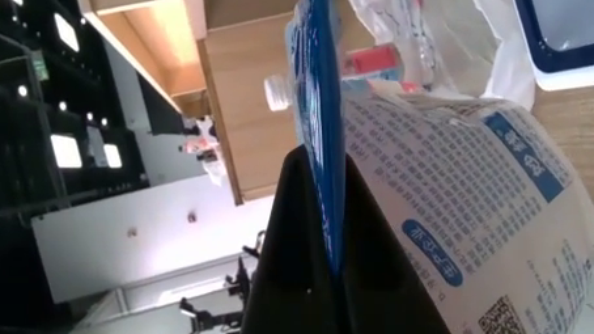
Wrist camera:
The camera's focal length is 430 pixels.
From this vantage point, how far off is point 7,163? 4.43 meters
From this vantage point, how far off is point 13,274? 4.27 meters
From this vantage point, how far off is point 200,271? 4.95 meters
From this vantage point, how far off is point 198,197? 5.01 meters
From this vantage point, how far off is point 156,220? 4.92 meters
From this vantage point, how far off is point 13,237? 4.38 meters
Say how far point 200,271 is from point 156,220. 0.79 meters
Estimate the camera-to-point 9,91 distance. 4.72 meters
